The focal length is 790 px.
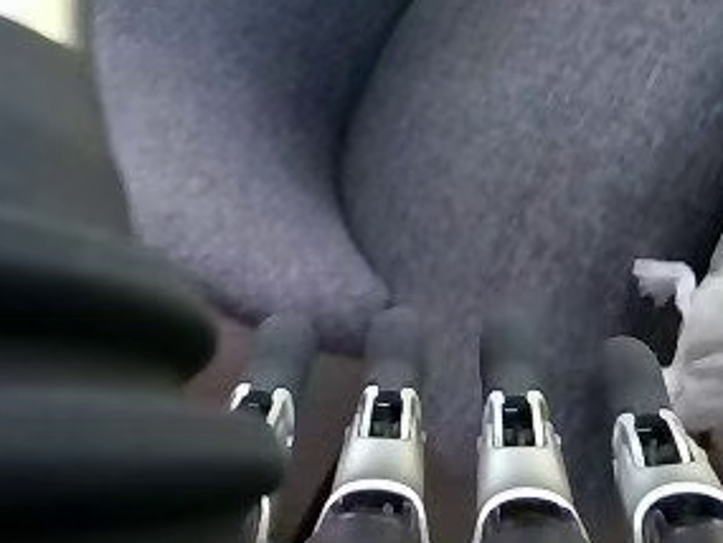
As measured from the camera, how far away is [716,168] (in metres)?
0.525

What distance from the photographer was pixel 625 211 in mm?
523

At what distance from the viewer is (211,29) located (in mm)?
902

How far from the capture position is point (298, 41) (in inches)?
37.26

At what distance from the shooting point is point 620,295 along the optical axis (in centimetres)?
53.5

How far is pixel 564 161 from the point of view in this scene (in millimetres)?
559
